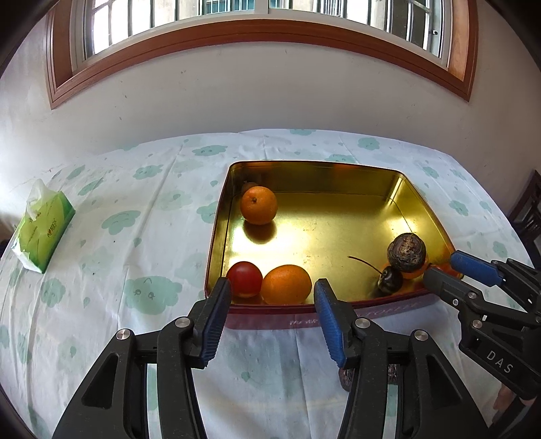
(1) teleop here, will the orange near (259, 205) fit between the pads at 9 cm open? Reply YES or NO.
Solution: YES
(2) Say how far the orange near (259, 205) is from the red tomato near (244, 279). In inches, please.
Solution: Looks like 3.4 in.
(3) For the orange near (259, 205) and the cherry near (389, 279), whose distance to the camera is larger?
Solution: The orange is more distant.
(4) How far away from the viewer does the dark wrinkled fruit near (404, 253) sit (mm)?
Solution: Somewhere near 154 mm.
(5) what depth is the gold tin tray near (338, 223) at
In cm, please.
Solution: 24.2 cm from the camera.
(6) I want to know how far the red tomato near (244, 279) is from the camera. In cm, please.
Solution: Depth: 16.2 cm.
